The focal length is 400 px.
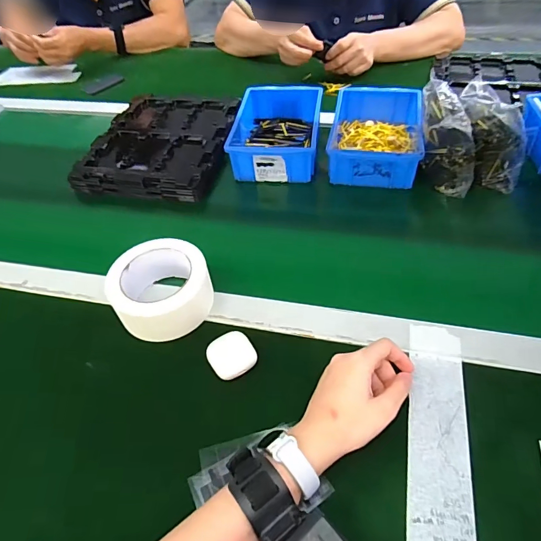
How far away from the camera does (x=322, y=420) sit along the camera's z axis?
33.4 centimetres

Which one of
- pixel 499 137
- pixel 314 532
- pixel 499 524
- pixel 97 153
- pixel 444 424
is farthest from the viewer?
pixel 97 153

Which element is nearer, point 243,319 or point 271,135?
point 243,319

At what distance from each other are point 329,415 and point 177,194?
42.7 cm

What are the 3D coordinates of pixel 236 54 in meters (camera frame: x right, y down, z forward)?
(-0.083, -0.528, 0.975)

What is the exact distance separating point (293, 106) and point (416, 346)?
50.7cm

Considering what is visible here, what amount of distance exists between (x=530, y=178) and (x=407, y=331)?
1.268ft

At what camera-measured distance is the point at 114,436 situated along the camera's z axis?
1.286 ft

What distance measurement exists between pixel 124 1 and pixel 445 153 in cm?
105.8

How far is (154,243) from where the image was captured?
0.467 m

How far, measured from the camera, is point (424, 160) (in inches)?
23.24

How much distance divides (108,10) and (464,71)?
973mm

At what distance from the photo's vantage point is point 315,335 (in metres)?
0.439

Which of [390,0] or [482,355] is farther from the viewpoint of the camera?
[390,0]

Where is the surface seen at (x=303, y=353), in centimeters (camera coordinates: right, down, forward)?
(3.5, 8.8, 42.2)

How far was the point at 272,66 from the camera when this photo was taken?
3.200ft

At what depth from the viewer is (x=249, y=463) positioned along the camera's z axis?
1.039 feet

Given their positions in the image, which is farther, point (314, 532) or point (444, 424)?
point (444, 424)

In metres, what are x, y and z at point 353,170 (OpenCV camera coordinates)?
(0.123, -0.148, 0.593)

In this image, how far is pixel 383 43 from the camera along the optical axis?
87.0cm

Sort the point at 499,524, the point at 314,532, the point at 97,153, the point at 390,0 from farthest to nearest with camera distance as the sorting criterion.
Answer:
the point at 390,0, the point at 97,153, the point at 499,524, the point at 314,532

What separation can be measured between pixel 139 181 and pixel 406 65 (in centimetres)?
66.9

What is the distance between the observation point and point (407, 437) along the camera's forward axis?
36.5cm
